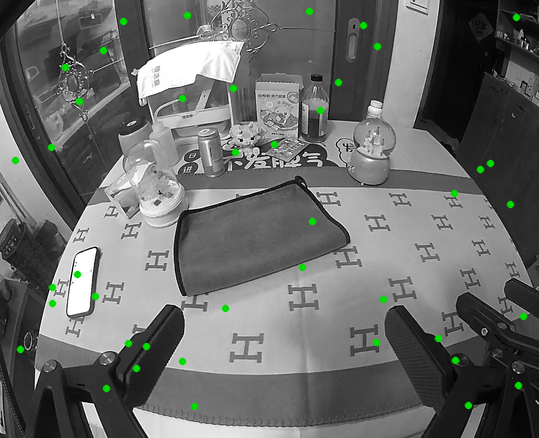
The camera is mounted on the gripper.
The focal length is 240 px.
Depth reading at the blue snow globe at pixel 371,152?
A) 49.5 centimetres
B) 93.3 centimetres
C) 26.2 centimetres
A) 49.5 centimetres
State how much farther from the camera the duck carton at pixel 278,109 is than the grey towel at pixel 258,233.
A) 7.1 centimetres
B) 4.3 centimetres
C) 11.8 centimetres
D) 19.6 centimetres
D) 19.6 centimetres
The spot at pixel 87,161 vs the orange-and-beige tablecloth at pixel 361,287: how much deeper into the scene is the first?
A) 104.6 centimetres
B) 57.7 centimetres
B) 57.7 centimetres
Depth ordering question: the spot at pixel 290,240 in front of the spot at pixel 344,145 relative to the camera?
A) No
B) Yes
B) Yes
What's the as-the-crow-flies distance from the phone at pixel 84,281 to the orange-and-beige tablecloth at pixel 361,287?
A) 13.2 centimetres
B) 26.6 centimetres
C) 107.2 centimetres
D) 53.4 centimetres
D) 53.4 centimetres
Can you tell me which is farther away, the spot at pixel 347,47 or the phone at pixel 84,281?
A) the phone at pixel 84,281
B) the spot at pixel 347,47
B) the spot at pixel 347,47
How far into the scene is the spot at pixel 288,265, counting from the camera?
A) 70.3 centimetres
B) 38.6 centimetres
B) 38.6 centimetres
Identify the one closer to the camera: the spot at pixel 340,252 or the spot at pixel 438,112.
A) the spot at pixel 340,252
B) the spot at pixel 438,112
A) the spot at pixel 340,252
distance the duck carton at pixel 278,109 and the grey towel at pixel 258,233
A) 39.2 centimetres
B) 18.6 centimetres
A) 39.2 centimetres
